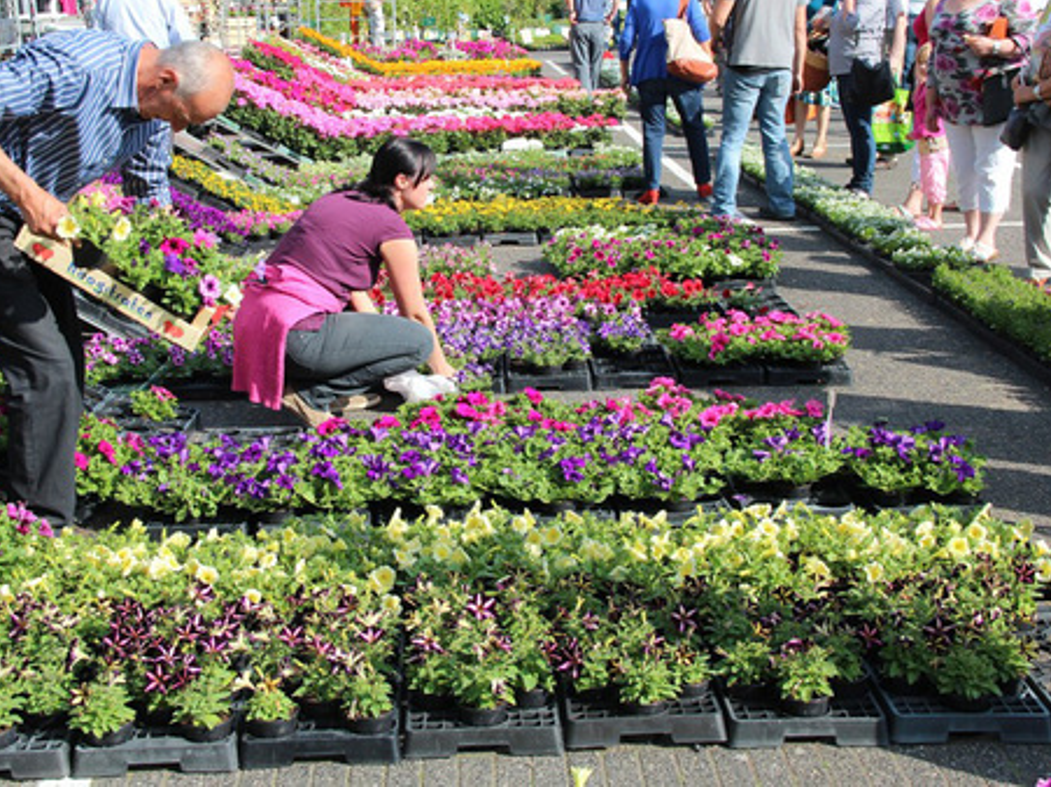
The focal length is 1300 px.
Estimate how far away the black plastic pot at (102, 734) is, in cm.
341.8
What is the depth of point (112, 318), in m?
6.76
